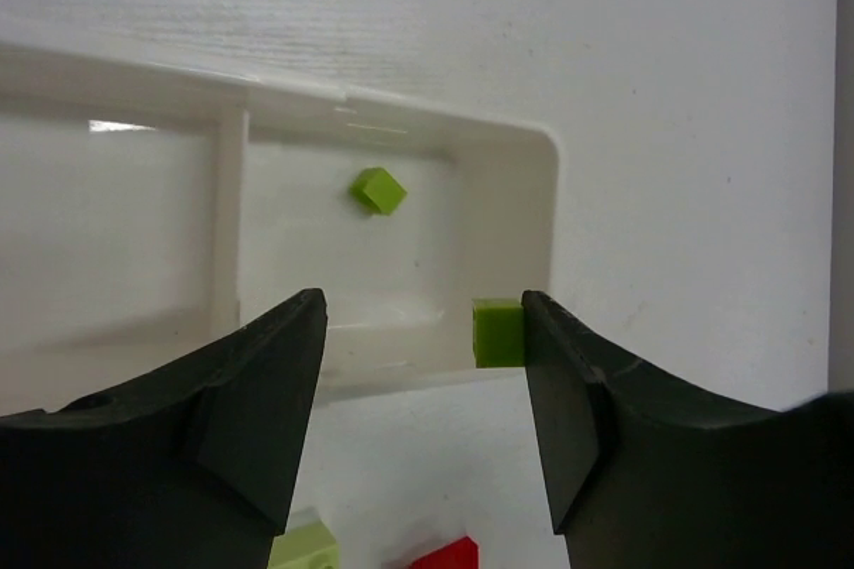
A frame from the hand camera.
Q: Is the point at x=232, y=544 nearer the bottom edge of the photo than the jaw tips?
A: Yes.
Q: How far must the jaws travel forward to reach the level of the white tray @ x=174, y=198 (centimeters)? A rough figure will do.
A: It's 5 centimeters.
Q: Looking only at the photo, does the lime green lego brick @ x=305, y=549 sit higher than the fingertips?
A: No.
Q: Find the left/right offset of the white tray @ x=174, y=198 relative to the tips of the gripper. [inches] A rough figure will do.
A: Looks like 4 inches to the left.
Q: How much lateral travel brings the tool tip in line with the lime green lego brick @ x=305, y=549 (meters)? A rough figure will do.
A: 0.05 meters to the left, roughly.
